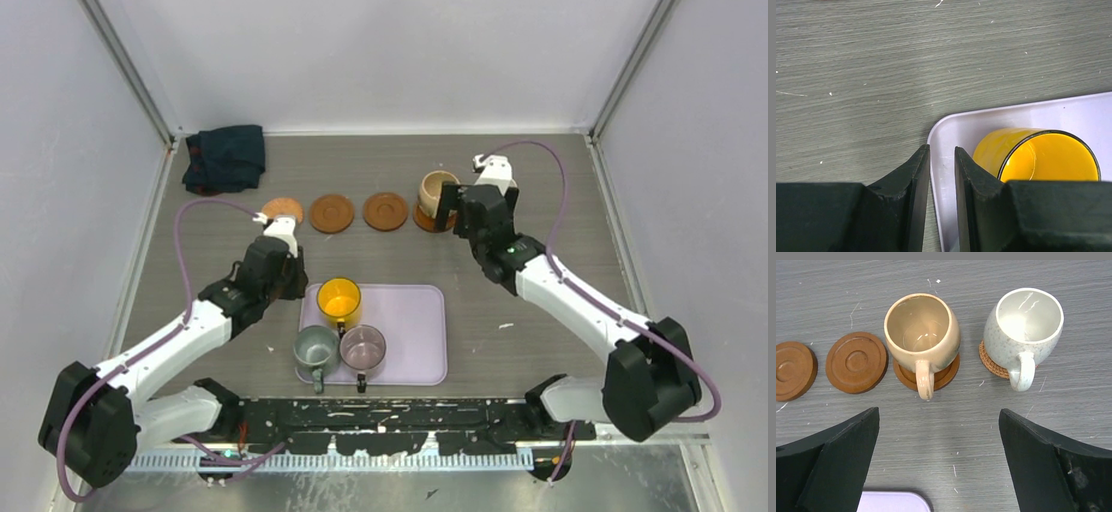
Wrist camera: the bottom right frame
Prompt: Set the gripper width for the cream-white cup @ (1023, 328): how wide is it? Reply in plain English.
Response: Looks like 87 mm.

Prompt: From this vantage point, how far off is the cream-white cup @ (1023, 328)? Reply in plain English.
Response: Roughly 303 mm.

